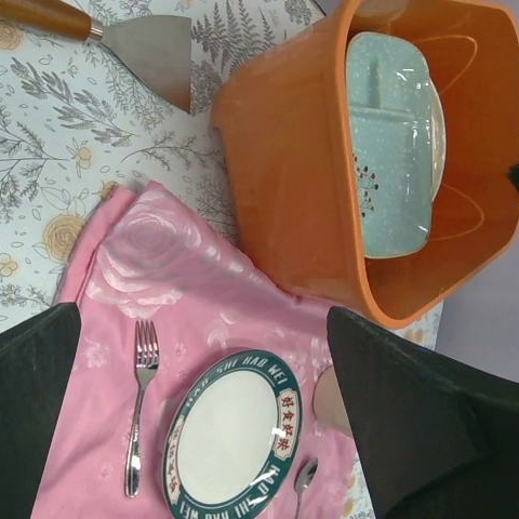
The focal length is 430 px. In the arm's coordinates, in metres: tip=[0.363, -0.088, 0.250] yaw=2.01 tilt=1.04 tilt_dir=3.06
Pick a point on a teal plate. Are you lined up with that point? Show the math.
Teal plate: pixel (234, 433)
Spot straight below the gripper: (12, 279)
Gap right in the image ≈ 0.228 m
Gap up in the image ≈ -0.180 m
Image right, in the arm's axes = (cos(yaw), sin(yaw)) = (cos(2.01), sin(2.01)) = (-0.425, 0.905)
Image up, in the arm's axes = (-sin(yaw), cos(yaw)) = (-0.905, -0.425)
Move = gap right · image right + gap up · image up = 0.228 · (-0.425, 0.905) + (-0.180) · (-0.905, -0.425) = (0.066, 0.283) m
Goal = tip + move = (0.363, -0.088) + (0.066, 0.283) = (0.429, 0.195) m
Distance to move = √(0.066² + 0.283²) = 0.291 m
Lined up (within 0.02 m)? 0.291 ≥ 0.02, so no
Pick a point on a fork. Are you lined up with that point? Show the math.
Fork: pixel (145, 332)
Spot straight below the gripper: (12, 279)
Gap right in the image ≈ 0.115 m
Gap up in the image ≈ -0.054 m
Image right, in the arm's axes = (cos(yaw), sin(yaw)) = (cos(2.01), sin(2.01)) = (-0.425, 0.905)
Image up, in the arm's axes = (-sin(yaw), cos(yaw)) = (-0.905, -0.425)
Move = gap right · image right + gap up · image up = 0.115 · (-0.425, 0.905) + (-0.054) · (-0.905, -0.425) = (0.000, 0.127) m
Goal = tip + move = (0.363, -0.088) + (0.000, 0.127) = (0.363, 0.039) m
Distance to move = √(0.000² + 0.127²) = 0.127 m
Lined up (within 0.02 m)? 0.127 ≥ 0.02, so no
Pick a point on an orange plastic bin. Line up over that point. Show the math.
Orange plastic bin: pixel (280, 114)
Spot straight below the gripper: (12, 279)
Gap right in the image ≈ 0.173 m
Gap up in the image ≈ 0.133 m
Image right, in the arm's axes = (cos(yaw), sin(yaw)) = (cos(2.01), sin(2.01)) = (-0.425, 0.905)
Image up, in the arm's axes = (-sin(yaw), cos(yaw)) = (-0.905, -0.425)
Move = gap right · image right + gap up · image up = 0.173 · (-0.425, 0.905) + 0.133 · (-0.905, -0.425) = (-0.194, 0.100) m
Goal = tip + move = (0.363, -0.088) + (-0.194, 0.100) = (0.169, 0.012) m
Distance to move = √((-0.194)² + 0.100²) = 0.218 m
Lined up to begin with (within 0.02 m)? 0.218 ≥ 0.02, so no
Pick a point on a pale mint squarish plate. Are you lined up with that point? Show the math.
Pale mint squarish plate: pixel (388, 76)
Spot straight below the gripper: (12, 279)
Gap right in the image ≈ 0.328 m
Gap up in the image ≈ 0.202 m
Image right, in the arm's axes = (cos(yaw), sin(yaw)) = (cos(2.01), sin(2.01)) = (-0.425, 0.905)
Image up, in the arm's axes = (-sin(yaw), cos(yaw)) = (-0.905, -0.425)
Move = gap right · image right + gap up · image up = 0.328 · (-0.425, 0.905) + 0.202 · (-0.905, -0.425) = (-0.322, 0.211) m
Goal = tip + move = (0.363, -0.088) + (-0.322, 0.211) = (0.041, 0.123) m
Distance to move = √((-0.322)² + 0.211²) = 0.385 m
Lined up (within 0.02 m)? 0.385 ≥ 0.02, so no
